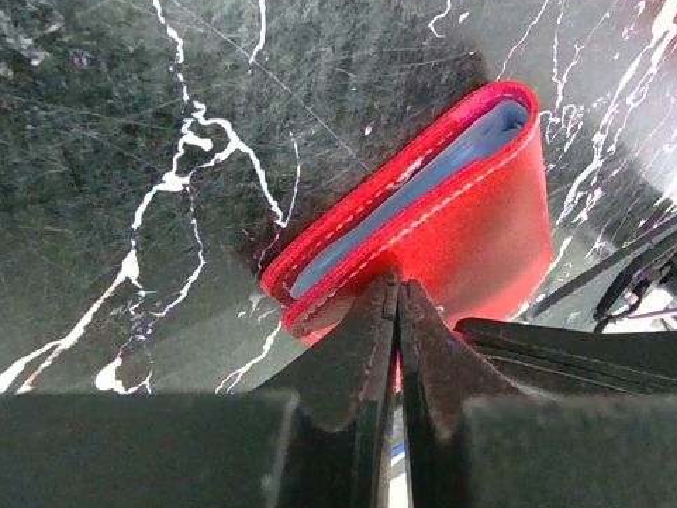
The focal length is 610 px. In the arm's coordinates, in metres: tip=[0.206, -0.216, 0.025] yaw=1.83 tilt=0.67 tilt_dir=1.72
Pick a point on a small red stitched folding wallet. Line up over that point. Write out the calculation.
Small red stitched folding wallet: at (442, 221)
Spot straight below the gripper: (360, 246)
Offset right in the picture ≈ 0.013 m
Offset up in the picture ≈ 0.017 m
Picture right, in the arm's axes = (cos(yaw), sin(yaw)) = (cos(1.83), sin(1.83)) = (-0.256, 0.967)
Picture up, in the arm's axes = (-sin(yaw), cos(yaw)) = (-0.967, -0.256)
Move = offset right × picture right + offset up × picture up = 0.013 × (-0.256, 0.967) + 0.017 × (-0.967, -0.256) = (-0.020, 0.008) m
Goal = tip + move = (0.206, -0.216) + (-0.020, 0.008) = (0.186, -0.208) m
Distance to move = √((-0.020)² + 0.008²) = 0.022 m
Already lined up (within 0.02 m)? 0.022 ≥ 0.02, so no
